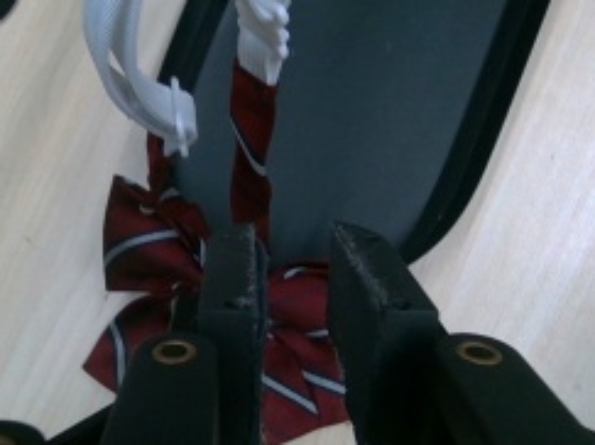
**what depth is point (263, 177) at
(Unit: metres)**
approximately 0.175 m

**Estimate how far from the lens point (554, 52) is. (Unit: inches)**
approximately 10.8 in

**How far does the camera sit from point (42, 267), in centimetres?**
approximately 26.8 cm

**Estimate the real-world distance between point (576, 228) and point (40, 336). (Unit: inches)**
approximately 10.7 in

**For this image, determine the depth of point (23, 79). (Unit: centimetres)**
approximately 28.0 cm

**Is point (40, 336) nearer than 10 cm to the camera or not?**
no

